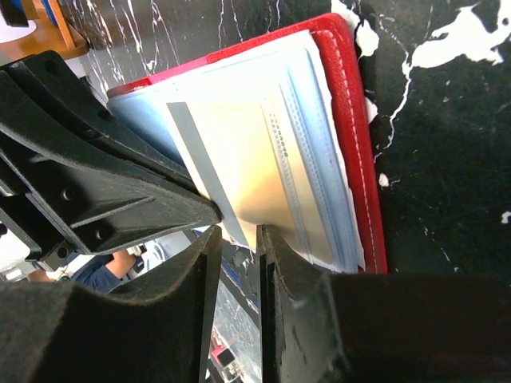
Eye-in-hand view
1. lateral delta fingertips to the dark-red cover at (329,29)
Looks like 2.8 cm to the right.
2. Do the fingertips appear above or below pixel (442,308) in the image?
In the image, the fingertips are above pixel (442,308).
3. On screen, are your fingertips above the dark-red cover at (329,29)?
No.
